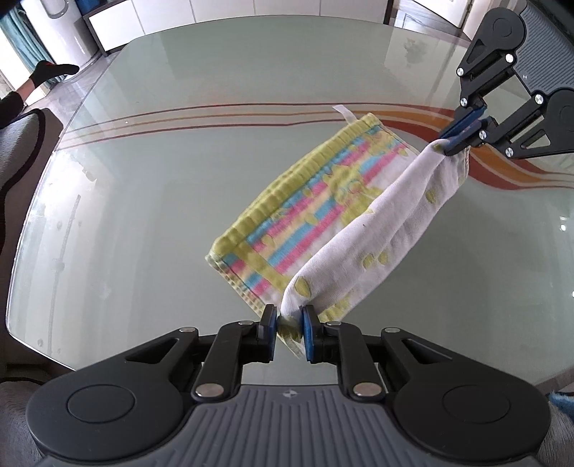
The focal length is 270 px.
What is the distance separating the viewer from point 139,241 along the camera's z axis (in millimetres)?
289

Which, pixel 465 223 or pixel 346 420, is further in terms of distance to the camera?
pixel 465 223

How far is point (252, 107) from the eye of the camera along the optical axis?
354 mm

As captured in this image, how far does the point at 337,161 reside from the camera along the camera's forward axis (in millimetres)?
251

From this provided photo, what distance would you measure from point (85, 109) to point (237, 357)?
0.62m

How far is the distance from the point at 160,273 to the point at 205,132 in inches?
7.98

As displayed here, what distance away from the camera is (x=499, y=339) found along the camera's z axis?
9.70 inches

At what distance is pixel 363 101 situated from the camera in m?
0.36

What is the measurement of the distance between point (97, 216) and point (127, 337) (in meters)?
0.17

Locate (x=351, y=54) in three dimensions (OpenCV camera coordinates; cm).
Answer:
(11.8, -38.4, 41.3)

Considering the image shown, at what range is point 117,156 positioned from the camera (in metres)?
0.33

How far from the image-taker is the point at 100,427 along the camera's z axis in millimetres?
39

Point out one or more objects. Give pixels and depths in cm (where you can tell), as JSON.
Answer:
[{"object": "glass worktop", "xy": [179, 172]}, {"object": "towel", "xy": [323, 216], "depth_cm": 23.2}]

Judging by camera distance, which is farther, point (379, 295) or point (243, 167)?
point (243, 167)

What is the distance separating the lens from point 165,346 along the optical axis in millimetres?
83

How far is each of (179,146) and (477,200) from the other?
420 mm

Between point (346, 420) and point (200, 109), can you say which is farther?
point (200, 109)

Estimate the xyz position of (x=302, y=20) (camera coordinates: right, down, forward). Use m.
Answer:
(0.026, -0.548, 0.467)
